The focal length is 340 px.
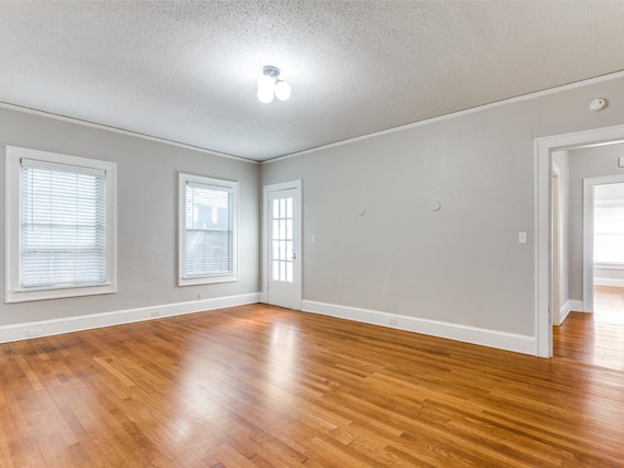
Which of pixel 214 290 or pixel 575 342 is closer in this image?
pixel 575 342

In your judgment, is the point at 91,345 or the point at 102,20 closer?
the point at 102,20

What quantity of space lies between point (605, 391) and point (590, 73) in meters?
2.79

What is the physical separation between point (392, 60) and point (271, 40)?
3.46 feet

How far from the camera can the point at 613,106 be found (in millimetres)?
3023

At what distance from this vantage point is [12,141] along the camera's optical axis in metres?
4.14

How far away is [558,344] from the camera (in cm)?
377

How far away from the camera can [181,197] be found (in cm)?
559

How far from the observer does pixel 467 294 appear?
3929 millimetres

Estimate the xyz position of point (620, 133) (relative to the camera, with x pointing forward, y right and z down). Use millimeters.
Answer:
(2979, 2838, -929)

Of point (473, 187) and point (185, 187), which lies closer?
point (473, 187)

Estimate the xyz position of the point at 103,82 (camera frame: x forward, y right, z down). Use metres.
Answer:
(3.45, -2.08, -1.51)

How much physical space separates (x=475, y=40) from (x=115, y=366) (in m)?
4.28

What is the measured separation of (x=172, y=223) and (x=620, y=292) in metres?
9.49

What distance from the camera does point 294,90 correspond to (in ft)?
11.6

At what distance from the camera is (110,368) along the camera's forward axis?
3260 mm

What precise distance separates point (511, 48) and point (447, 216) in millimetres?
1943

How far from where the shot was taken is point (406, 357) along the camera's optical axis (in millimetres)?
3433

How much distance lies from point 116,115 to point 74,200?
1.27 meters

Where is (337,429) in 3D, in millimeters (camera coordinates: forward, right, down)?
(2153, 164, 1253)

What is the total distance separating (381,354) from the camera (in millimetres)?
3543

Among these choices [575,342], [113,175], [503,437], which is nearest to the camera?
[503,437]

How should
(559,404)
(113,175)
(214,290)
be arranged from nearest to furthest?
(559,404) → (113,175) → (214,290)
